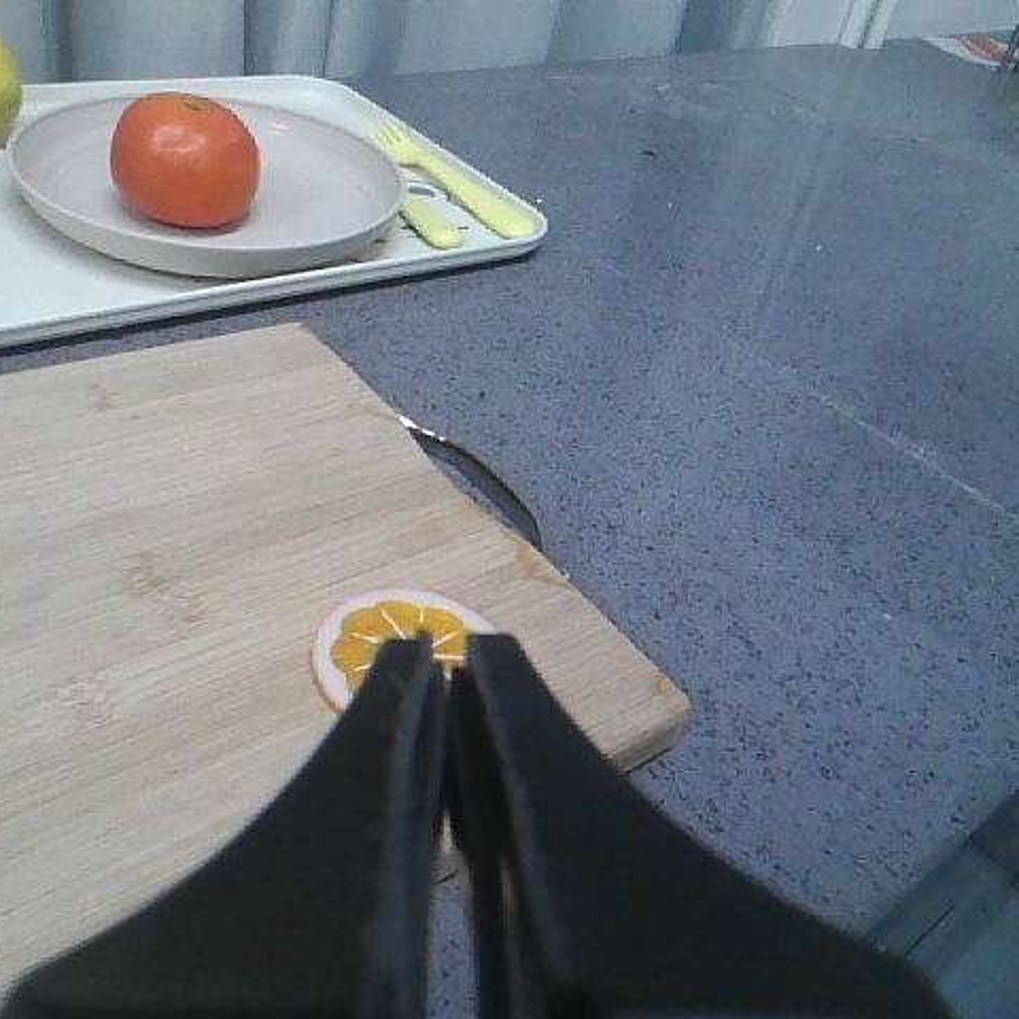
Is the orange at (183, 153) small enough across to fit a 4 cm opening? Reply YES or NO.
NO
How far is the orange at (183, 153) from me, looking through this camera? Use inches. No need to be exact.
about 19 in
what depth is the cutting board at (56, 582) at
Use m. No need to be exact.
about 0.31 m
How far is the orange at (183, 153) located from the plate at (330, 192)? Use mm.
about 124 mm
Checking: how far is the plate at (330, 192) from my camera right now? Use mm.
about 601 mm
